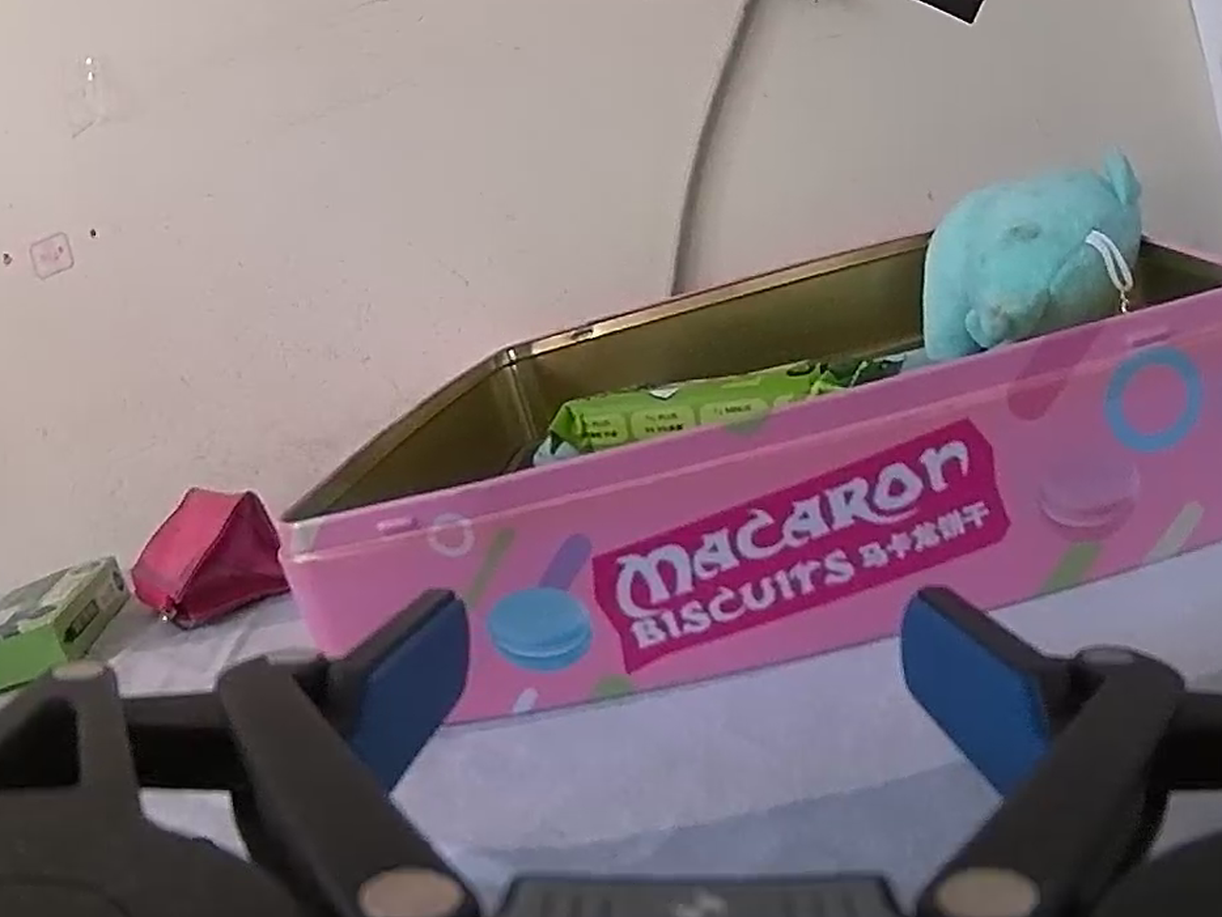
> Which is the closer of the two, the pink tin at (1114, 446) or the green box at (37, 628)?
The nearer one is the pink tin.
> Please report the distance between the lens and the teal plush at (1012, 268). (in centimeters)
I'd estimate 33.6 cm.
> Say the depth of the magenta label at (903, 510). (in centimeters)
Approximately 25.1 cm.
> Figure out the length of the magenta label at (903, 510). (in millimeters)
around 111 mm
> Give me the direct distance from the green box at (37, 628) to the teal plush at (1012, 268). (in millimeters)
Approximately 464 mm.
